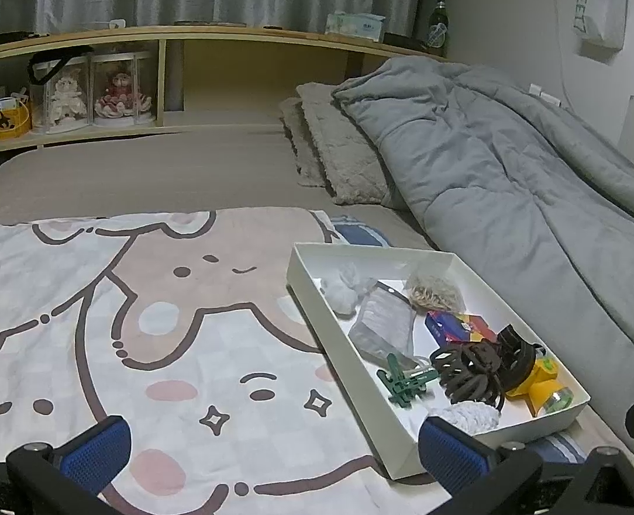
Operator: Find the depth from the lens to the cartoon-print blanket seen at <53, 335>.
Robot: 0.406 m
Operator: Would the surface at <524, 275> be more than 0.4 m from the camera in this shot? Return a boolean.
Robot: true
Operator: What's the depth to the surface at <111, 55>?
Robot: 0.991 m
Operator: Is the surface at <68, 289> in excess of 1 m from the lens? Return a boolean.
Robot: false
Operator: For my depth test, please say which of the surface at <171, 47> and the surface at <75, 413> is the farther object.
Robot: the surface at <171, 47>
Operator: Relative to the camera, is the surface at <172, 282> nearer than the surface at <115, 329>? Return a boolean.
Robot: false
